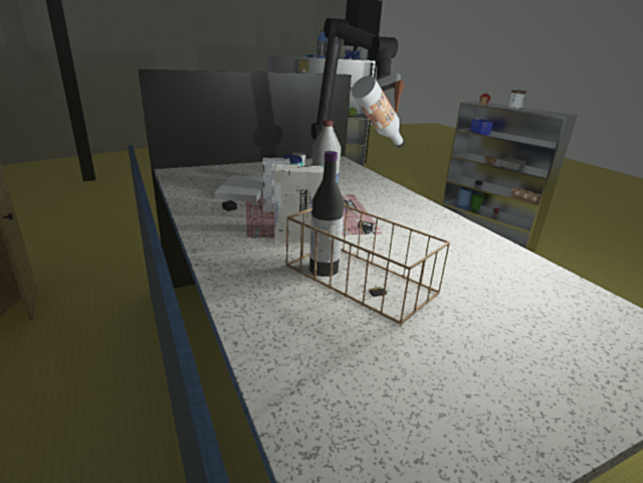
Tell me whether the box at [241, 188] is closer to the camera than the bottle at [327, 219]. Write 1 for yes and 0 for no.
Answer:
0
Judging from the image, how far is the bottle at [327, 219] from the box at [241, 188]? Report lengths in feet.
Answer:
2.1ft
Quick one: pixel [21, 439] or pixel [251, 266], which is farther out from the camera?
Answer:
pixel [21, 439]
Is pixel [281, 106] further away from the camera than pixel [381, 127]? Write 1 for yes and 0 for no.
Answer:
1
